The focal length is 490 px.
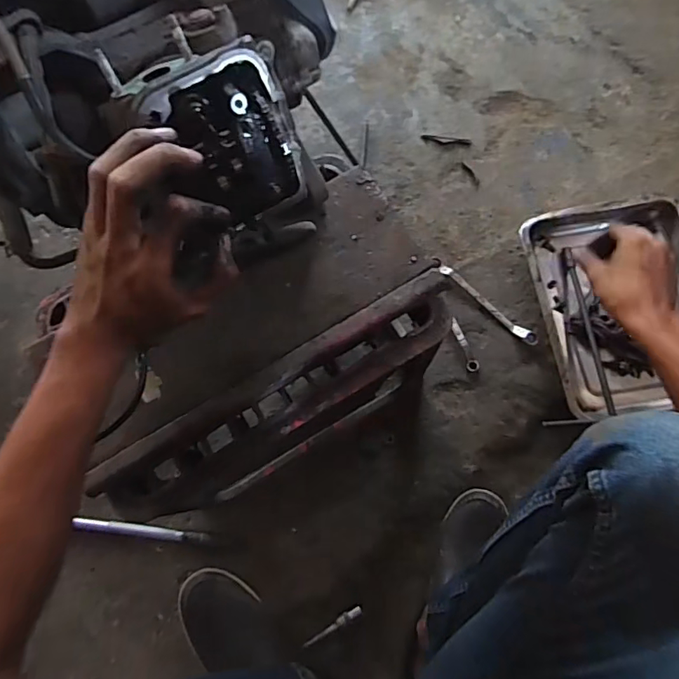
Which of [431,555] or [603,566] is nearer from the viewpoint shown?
[603,566]

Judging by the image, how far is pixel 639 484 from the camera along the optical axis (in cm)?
33.2

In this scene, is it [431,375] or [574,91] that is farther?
[574,91]

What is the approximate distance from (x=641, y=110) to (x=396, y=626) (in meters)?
0.989

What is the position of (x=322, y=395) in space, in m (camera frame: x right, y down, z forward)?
(-0.018, 0.060, 0.530)

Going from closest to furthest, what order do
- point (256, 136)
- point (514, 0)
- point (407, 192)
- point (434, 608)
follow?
1. point (256, 136)
2. point (434, 608)
3. point (407, 192)
4. point (514, 0)

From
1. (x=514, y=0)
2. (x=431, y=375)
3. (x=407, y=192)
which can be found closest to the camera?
(x=431, y=375)

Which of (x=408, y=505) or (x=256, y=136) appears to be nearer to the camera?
(x=256, y=136)

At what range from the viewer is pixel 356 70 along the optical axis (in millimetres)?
946

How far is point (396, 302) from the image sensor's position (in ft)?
1.686

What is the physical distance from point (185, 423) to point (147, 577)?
0.370 metres

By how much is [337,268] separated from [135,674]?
2.058 ft

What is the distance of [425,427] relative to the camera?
750mm

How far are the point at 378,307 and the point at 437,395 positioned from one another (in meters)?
0.320

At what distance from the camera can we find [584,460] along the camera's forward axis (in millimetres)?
377

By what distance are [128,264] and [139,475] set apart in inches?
9.98

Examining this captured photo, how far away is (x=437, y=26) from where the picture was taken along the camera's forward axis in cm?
97.3

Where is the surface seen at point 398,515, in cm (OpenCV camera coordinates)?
(8.8, 26.3, 73.5)

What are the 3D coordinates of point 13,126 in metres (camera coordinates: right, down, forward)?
(-0.279, -0.182, 0.422)

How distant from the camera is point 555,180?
2.936 ft

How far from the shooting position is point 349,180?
22.30 inches

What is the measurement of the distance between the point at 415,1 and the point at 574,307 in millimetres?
679

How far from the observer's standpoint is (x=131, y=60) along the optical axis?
42.9 cm
